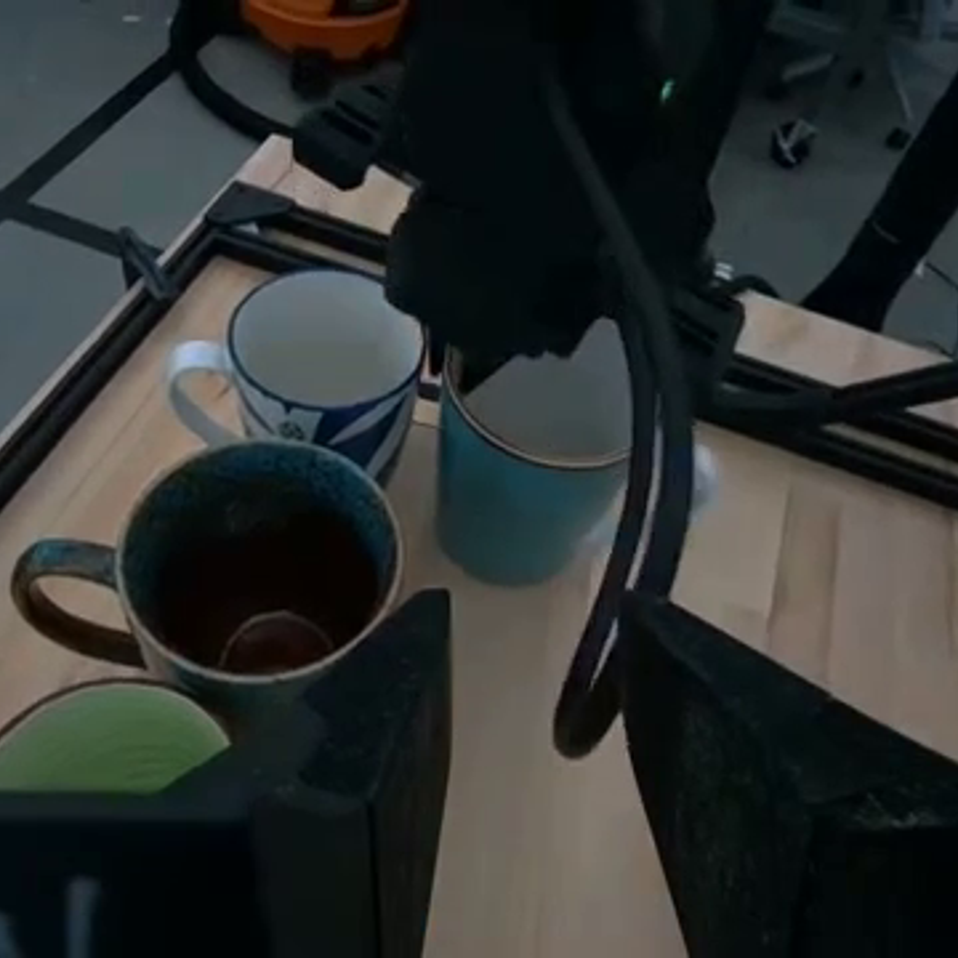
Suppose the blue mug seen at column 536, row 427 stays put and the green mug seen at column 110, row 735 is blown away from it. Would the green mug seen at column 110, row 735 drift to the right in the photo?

no

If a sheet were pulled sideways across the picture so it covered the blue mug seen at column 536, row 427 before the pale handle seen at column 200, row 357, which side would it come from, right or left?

right

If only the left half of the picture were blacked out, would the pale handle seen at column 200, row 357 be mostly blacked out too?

yes

